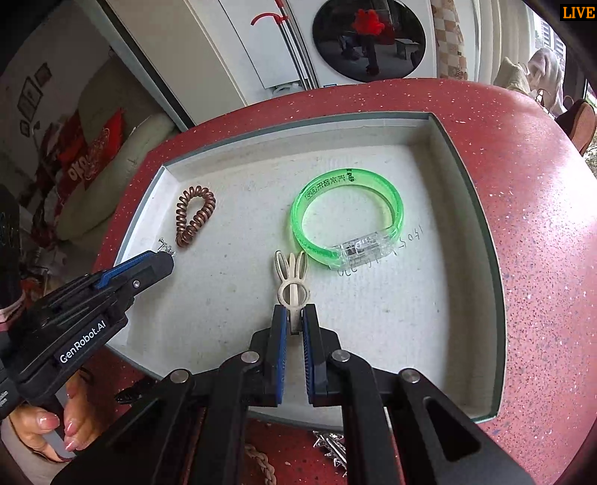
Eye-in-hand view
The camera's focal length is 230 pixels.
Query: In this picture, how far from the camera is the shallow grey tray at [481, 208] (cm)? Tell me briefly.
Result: I'd say 9.2 cm.
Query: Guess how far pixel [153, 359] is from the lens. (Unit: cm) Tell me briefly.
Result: About 15.5 cm from the camera.
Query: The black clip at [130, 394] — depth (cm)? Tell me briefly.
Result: I'd say 12.9 cm.
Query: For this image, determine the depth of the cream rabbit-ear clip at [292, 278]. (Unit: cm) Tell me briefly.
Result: Maybe 14.0 cm.
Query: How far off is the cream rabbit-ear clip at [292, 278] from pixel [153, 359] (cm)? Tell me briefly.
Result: approx 14.1 cm
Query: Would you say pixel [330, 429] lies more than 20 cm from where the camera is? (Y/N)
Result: N
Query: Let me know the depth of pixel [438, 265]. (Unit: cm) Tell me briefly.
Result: Roughly 11.9 cm from the viewpoint.
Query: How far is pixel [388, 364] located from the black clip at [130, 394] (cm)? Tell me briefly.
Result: roughly 19.7 cm
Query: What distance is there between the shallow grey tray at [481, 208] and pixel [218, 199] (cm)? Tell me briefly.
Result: 21.1 cm or so.
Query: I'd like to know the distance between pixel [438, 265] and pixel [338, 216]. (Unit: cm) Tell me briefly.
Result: roughly 7.5 cm
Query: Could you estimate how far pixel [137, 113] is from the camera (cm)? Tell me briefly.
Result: That's 85.9 cm.
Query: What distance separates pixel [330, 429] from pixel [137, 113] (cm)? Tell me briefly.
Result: It comes to 143.8 cm.
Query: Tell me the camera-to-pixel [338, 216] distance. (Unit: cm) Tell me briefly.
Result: Its depth is about 15.6 cm.
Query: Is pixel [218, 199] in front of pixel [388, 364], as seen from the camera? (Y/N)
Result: N
